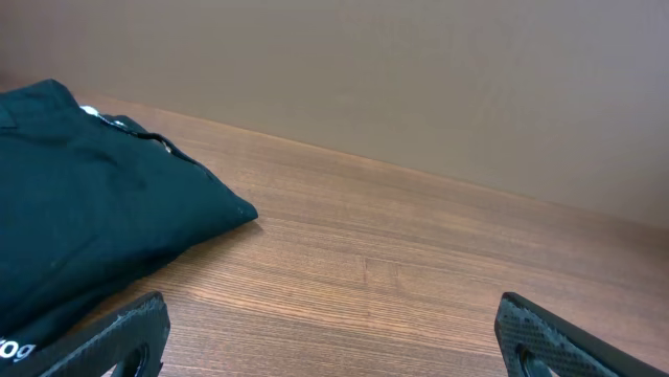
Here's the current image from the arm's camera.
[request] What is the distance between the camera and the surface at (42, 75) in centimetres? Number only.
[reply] 55.7
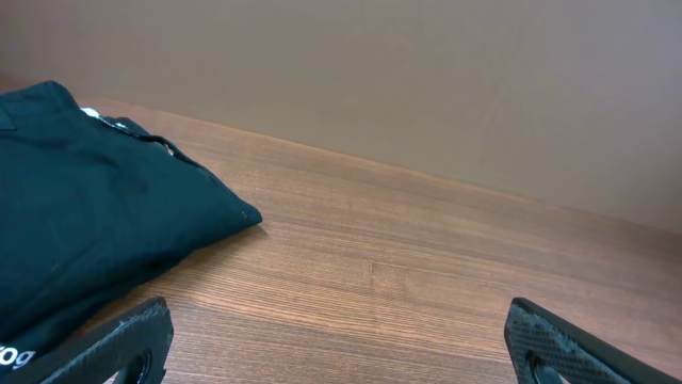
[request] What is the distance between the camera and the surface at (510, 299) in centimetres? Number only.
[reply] 39.2
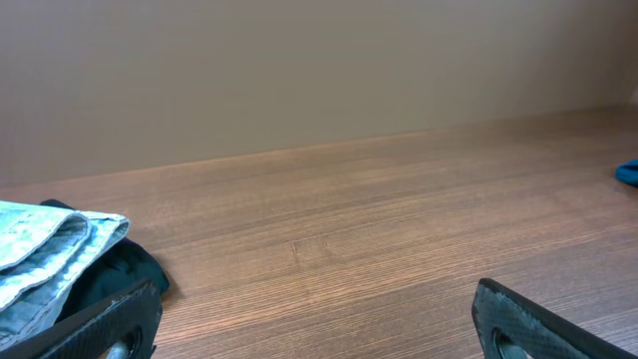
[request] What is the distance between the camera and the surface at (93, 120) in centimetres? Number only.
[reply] 51.0
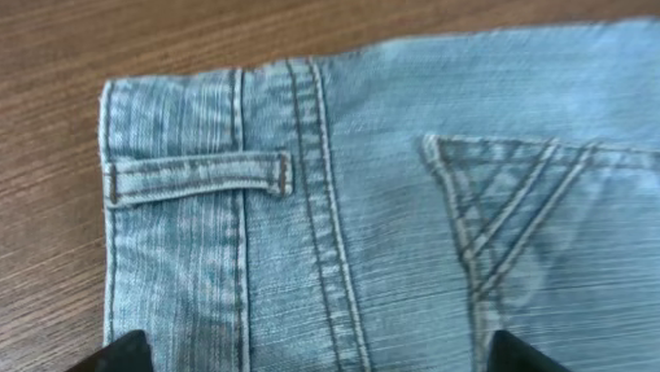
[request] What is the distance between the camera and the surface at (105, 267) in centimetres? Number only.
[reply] 12.2
